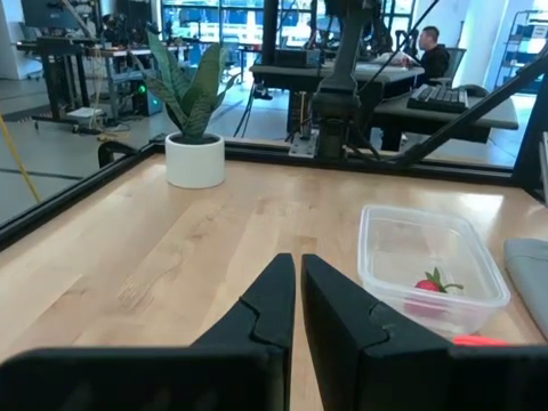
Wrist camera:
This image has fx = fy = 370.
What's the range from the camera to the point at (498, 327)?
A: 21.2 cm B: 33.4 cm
B

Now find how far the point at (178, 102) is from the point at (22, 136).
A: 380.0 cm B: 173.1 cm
A

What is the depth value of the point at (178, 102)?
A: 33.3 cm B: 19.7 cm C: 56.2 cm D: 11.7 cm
C

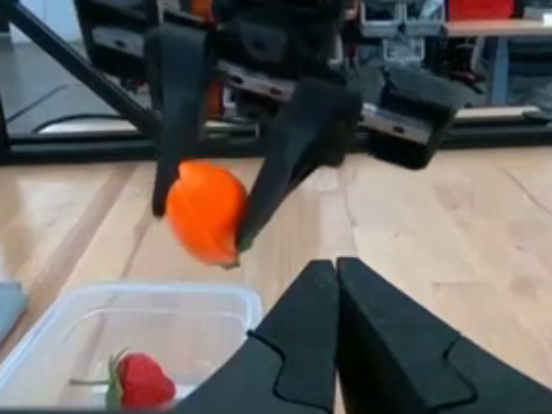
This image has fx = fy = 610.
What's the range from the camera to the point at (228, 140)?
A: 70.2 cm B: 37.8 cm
A

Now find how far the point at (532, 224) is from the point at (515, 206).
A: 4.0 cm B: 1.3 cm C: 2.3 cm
A

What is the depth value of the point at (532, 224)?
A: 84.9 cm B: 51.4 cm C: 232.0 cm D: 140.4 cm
B

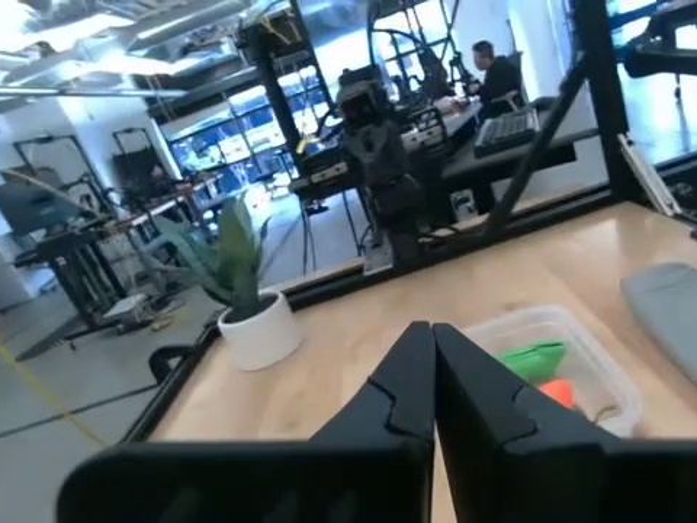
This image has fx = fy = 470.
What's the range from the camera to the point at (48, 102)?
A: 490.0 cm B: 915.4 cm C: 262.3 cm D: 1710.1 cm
A

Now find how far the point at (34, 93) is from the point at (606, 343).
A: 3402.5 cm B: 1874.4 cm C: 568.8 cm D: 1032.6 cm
C

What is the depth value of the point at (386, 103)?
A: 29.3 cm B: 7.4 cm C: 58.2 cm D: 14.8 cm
C

